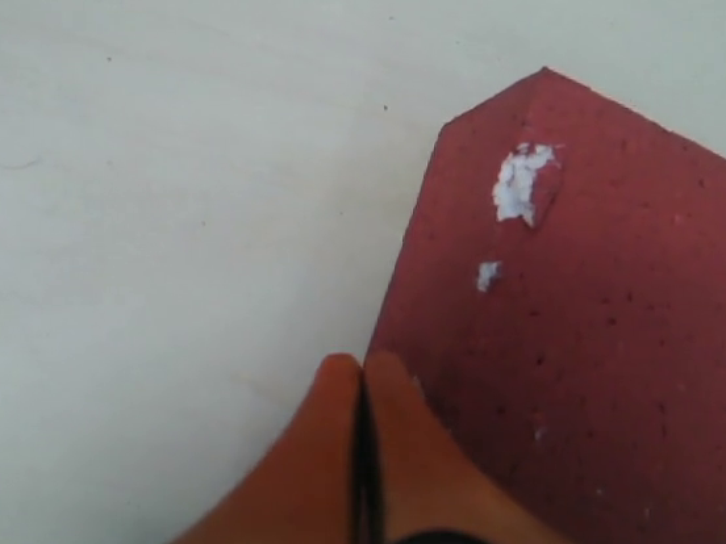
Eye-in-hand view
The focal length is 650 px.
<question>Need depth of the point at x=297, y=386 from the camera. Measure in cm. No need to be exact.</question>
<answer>Depth: 16cm.</answer>
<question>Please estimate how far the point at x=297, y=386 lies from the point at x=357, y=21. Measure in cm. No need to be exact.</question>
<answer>Estimated: 10cm.</answer>
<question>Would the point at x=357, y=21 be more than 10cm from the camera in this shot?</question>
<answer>yes</answer>
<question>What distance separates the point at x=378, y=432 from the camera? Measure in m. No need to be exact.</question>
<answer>About 0.09m from the camera.</answer>
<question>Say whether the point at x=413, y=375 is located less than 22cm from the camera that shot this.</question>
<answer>yes</answer>
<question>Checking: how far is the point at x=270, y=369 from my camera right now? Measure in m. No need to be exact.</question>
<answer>I'd estimate 0.16m.</answer>
